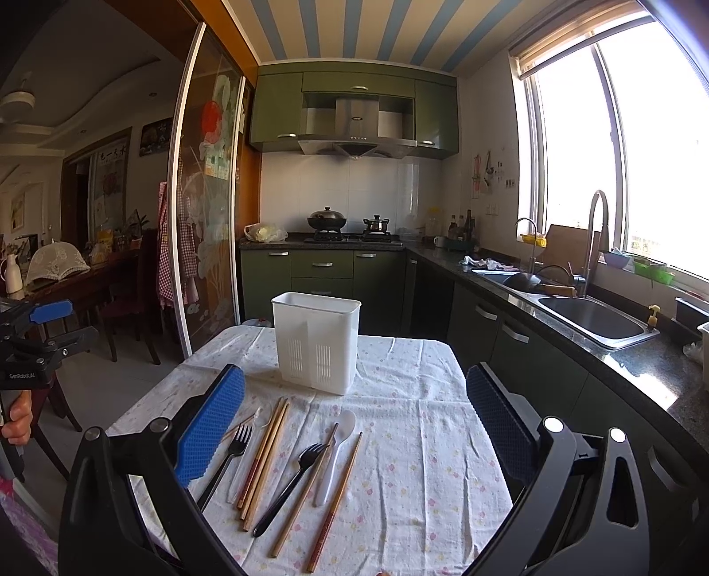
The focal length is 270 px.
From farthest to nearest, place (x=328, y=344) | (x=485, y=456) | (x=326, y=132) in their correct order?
(x=326, y=132), (x=328, y=344), (x=485, y=456)

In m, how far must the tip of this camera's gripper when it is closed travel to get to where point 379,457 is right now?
0.264

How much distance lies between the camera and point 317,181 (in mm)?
2355

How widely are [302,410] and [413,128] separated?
2245mm

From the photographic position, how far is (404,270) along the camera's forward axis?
81.05 inches

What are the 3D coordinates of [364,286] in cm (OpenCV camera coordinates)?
(9.3, -4.5, 208.4)

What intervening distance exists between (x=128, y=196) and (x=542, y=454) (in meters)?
3.608

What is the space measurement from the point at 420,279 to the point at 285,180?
1557 millimetres

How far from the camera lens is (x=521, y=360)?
2.127ft

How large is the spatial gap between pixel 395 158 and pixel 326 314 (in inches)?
92.69

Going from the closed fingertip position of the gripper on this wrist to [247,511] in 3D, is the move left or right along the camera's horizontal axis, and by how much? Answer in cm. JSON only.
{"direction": "left", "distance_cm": 11.6}

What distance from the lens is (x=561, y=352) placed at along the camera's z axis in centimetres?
48.8

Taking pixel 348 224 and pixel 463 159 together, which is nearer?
pixel 463 159

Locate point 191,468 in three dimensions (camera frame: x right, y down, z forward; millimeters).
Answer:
(-51, 55, 62)

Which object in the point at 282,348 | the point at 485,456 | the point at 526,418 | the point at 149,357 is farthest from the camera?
the point at 149,357

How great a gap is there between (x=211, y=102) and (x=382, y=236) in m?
1.652

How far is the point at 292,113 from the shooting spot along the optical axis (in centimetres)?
182.6

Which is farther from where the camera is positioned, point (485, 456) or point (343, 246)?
point (343, 246)

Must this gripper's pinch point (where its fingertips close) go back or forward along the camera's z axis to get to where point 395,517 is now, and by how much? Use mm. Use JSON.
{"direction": "forward", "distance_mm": 93}

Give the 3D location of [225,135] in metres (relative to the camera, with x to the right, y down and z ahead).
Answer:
(-0.854, -1.063, 1.480)

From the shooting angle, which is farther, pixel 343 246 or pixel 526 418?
pixel 343 246

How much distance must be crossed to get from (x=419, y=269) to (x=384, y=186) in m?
1.119

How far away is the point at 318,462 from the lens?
30.3 cm

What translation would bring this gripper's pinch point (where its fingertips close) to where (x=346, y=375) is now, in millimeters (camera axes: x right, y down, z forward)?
(-11, 98, 306)

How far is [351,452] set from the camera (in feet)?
1.068

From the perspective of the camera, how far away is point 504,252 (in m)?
1.583

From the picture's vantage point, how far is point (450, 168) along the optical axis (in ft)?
7.137
